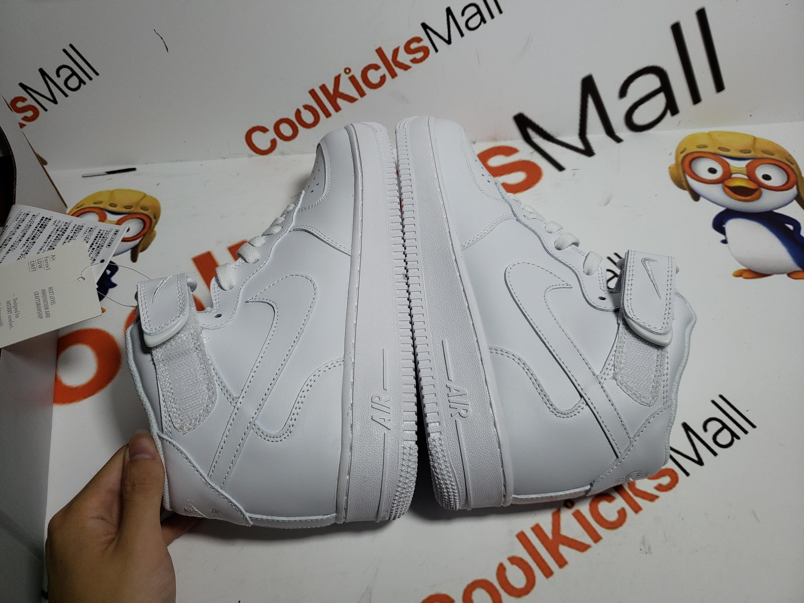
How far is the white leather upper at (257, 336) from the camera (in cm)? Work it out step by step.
Opposite edges: (322, 144), (302, 526)
Actual size parallel to the image plane ~ 25.1 cm
Apparent size = sqrt((322 - 302)**2 + (526 - 144)**2) = 383 px
Focal length ~ 600 px
Distance = focal length * actual size / apparent size = 600 * 25.1 / 383 = 39.3 cm
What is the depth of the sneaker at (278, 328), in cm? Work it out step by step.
Opposite edges: (326, 134), (326, 526)
Actual size parallel to the image plane ~ 25.8 cm
Apparent size = 526 - 134 = 392 px
Distance = focal length * actual size / apparent size = 600 * 25.8 / 392 = 39.5 cm
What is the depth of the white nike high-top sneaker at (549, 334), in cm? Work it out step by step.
Opposite edges: (451, 122), (540, 500)
Actual size parallel to the image plane ~ 26.1 cm
Apparent size = sqrt((540 - 451)**2 + (500 - 122)**2) = 388 px
Distance = focal length * actual size / apparent size = 600 * 26.1 / 388 = 40.4 cm
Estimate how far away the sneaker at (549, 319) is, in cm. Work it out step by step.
Opposite edges: (453, 121), (453, 509)
Actual size parallel to the image plane ~ 26.1 cm
Apparent size = 509 - 121 = 388 px
Distance = focal length * actual size / apparent size = 600 * 26.1 / 388 = 40.4 cm
